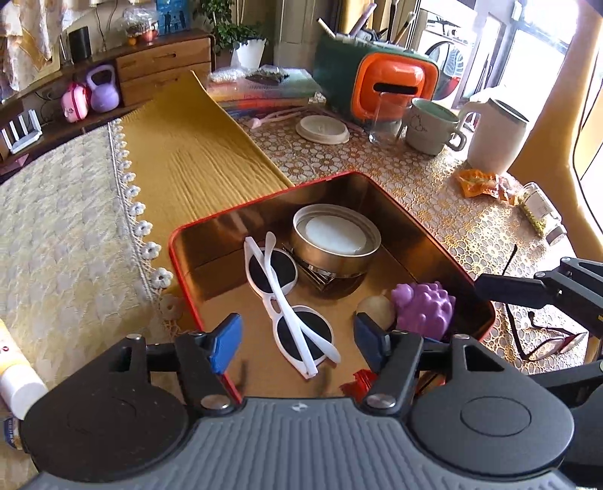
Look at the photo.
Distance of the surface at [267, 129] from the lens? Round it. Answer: 41 cm
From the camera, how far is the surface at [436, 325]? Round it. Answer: 17 cm
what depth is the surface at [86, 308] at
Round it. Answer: 20 cm
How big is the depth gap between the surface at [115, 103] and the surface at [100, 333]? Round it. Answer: 91 cm
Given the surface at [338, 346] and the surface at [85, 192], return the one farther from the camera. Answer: the surface at [85, 192]
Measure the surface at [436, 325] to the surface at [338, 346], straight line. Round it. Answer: 8 cm
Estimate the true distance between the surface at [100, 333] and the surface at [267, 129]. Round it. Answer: 36 cm
